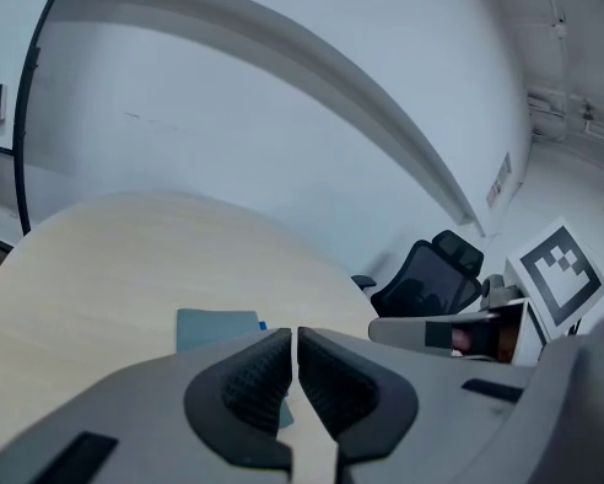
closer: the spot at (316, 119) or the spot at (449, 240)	spot at (316, 119)
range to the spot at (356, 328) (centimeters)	51.1
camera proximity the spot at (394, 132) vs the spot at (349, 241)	spot at (394, 132)
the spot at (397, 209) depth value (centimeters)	124.9
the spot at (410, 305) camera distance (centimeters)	114.8
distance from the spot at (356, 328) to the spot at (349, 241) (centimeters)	80.3
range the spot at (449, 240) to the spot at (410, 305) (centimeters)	52.2
